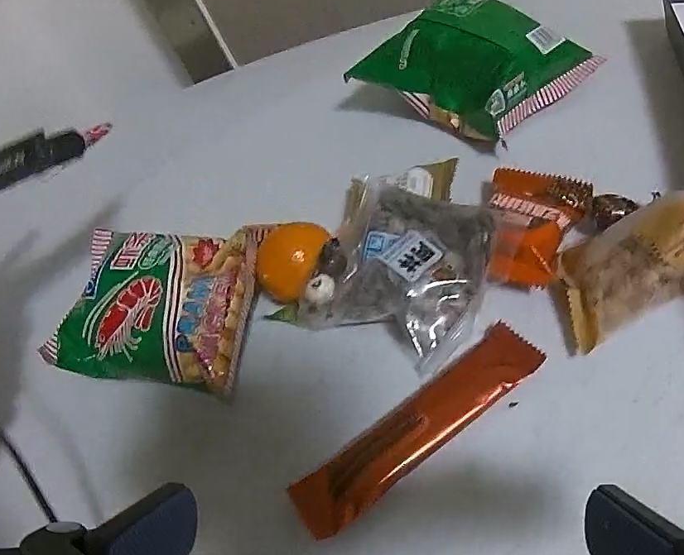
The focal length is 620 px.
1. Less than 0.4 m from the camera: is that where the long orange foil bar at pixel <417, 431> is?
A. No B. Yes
B.
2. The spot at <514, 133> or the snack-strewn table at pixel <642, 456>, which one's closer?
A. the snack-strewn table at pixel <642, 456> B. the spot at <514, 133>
A.
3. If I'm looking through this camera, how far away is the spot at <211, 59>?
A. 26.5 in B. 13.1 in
A.
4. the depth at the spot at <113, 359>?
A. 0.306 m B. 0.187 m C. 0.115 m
A.
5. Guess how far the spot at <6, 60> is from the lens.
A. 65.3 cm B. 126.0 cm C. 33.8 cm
A.
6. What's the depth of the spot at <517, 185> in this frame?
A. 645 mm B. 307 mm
B.
